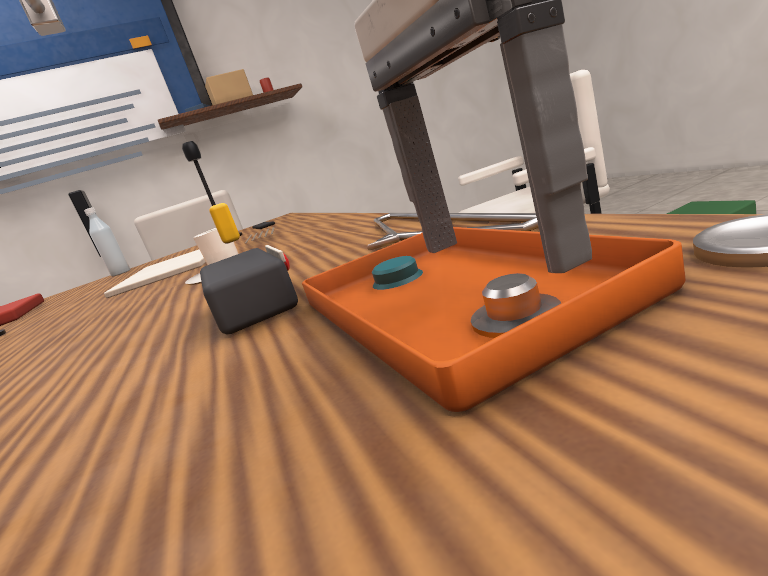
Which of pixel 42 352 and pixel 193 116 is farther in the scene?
pixel 193 116

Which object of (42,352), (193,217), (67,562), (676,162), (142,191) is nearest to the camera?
(67,562)

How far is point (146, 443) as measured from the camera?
0.302m

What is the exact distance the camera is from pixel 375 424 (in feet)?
0.792

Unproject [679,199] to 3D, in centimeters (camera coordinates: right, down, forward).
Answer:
(201.0, -60.2, 305.6)

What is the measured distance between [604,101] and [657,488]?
476.3 centimetres

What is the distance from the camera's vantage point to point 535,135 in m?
0.218

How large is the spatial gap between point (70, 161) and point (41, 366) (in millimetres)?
2954

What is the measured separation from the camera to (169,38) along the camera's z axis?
3060 millimetres

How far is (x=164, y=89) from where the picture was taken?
10.114 ft

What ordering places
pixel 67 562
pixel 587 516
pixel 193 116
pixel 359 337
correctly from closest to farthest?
pixel 587 516 < pixel 67 562 < pixel 359 337 < pixel 193 116

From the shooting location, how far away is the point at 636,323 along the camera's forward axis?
0.844 ft

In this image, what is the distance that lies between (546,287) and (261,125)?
11.778ft

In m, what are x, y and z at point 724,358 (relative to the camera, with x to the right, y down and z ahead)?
(0.156, 0.032, 0.206)

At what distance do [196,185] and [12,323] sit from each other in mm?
2389

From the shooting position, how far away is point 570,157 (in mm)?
223

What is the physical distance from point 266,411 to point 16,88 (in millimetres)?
3561

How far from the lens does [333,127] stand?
12.259ft

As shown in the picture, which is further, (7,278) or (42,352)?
(7,278)

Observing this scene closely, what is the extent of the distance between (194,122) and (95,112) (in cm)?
60.1

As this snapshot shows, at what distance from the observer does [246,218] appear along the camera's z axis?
357.6 cm

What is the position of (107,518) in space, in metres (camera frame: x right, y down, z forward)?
(-0.145, 0.120, 0.235)

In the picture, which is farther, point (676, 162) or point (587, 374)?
point (676, 162)
